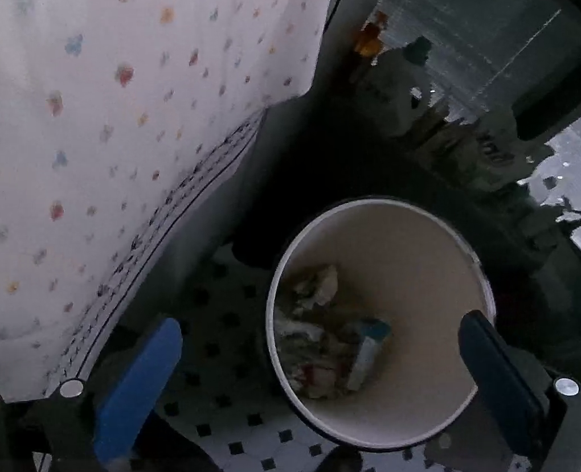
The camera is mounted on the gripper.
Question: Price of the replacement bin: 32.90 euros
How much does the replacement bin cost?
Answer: The replacement bin costs 32.90 euros.

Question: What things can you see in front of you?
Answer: I can see a round whitish bin with some rubbish in it, a white cloth with small coloured flowers, a patterned floor, and some bottle-like items in the background.

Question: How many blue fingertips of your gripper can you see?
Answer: I can see two blue fingertips.

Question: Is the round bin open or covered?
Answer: The round bin is open at the top.

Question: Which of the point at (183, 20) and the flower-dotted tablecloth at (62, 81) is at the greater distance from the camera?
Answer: the point at (183, 20)

